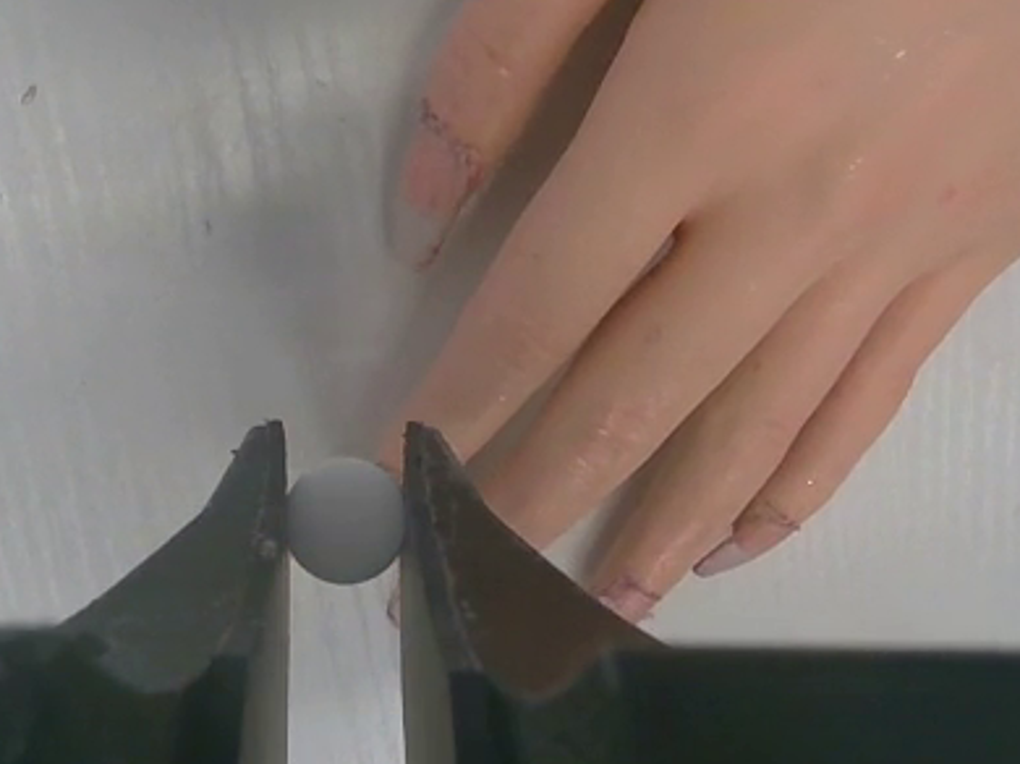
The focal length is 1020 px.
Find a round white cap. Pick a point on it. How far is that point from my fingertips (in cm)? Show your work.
Where the fingertips would meet: at (351, 451), depth ≈ 14.9 cm
Round white cap: at (346, 519), depth ≈ 12.8 cm
Forward = object depth - fingertip depth = 12.8 - 14.9 = -2.1 cm
Right of the fingertips ≈ 0.0 cm
Down from the fingertips ≈ 0.6 cm
Straight-line distance = sqrt(forward^2 + right^2 + down^2) = sqrt((-2.1)^2 + 0.0^2 + 0.6^2) = 2.2 cm
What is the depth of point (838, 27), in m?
0.12
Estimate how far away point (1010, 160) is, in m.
0.13
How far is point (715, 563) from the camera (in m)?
0.18
